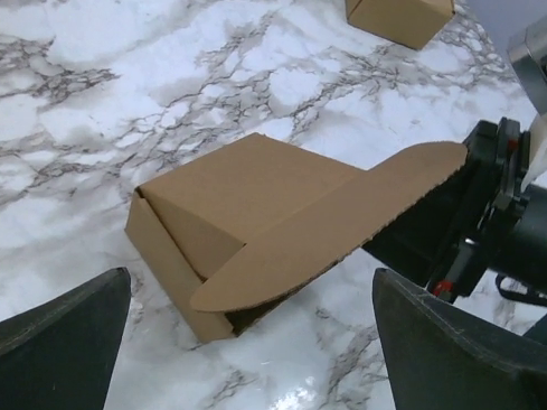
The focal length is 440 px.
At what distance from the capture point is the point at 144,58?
38.9 centimetres

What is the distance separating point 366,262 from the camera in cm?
40.4

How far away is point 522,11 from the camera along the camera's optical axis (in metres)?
0.655

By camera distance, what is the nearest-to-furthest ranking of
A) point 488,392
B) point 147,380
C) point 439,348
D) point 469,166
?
point 488,392, point 439,348, point 469,166, point 147,380

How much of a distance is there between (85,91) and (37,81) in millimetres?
35

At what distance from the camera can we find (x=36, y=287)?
28.3 centimetres

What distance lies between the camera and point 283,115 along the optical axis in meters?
0.430

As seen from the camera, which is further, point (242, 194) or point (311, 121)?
point (311, 121)

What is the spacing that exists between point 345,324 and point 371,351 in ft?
0.109

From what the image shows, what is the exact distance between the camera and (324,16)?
516 millimetres

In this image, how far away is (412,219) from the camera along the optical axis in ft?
0.893

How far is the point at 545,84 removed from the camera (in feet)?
0.673

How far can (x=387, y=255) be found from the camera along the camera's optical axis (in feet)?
0.971

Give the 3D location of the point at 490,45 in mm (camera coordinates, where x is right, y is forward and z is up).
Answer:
(319, 654, 234)

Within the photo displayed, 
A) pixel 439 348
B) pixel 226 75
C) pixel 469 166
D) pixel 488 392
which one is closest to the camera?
pixel 488 392

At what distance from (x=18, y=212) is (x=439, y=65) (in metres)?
0.515

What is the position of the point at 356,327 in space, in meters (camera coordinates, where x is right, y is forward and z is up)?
(0.071, 0.372, -0.105)

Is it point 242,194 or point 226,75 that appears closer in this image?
point 242,194

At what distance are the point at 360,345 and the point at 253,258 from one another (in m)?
0.219

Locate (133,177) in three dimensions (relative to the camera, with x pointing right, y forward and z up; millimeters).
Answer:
(-109, 341, 21)

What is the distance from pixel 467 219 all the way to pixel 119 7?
346 millimetres

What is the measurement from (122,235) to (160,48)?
182 millimetres

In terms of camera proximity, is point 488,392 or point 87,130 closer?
point 488,392
